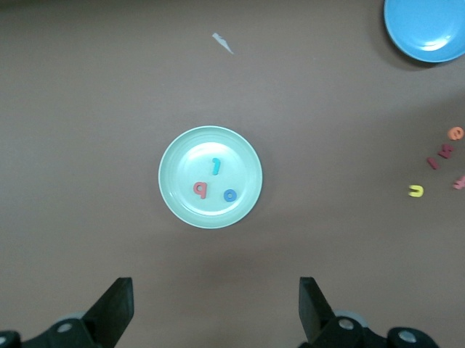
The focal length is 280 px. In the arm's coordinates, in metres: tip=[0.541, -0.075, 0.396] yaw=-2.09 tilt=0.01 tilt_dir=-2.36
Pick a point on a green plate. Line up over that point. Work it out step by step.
Green plate: pixel (211, 177)
Spot straight below the gripper: (228, 190)
Gap right in the picture ~ -0.033 m
Gap up in the picture ~ 0.028 m
Picture right, in the arm's axes = (cos(yaw), sin(yaw)) = (cos(-2.09), sin(-2.09)) = (-0.496, -0.868)
Picture up, in the arm's axes = (-sin(yaw), cos(yaw)) = (0.868, -0.496)
Move = gap right * picture right + gap up * picture up = -0.033 * (-0.496, -0.868) + 0.028 * (0.868, -0.496) = (0.041, 0.015) m
New position = tip + move = (0.541, -0.075) + (0.041, 0.015) = (0.582, -0.060) m
Length of the move = sqrt(0.041**2 + 0.015**2) = 0.044 m
Lined up before moving (within 0.02 m)? 0.044 >= 0.02, so no
